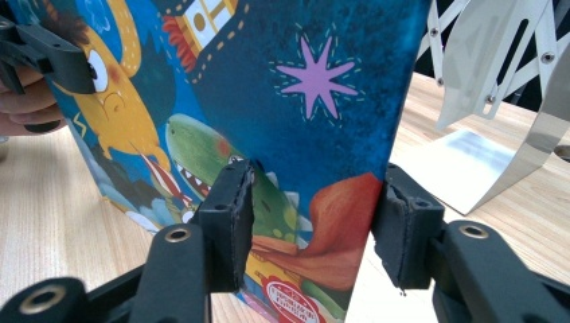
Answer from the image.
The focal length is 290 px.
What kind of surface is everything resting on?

Everything is on a light, wood-grained tabletop.

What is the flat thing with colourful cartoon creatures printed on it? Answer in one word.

Book

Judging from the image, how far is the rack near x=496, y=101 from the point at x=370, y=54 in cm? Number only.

31.4

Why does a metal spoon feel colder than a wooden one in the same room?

Metal conducts heat away from your hand faster than wood does.

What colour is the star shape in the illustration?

The star is light purple.

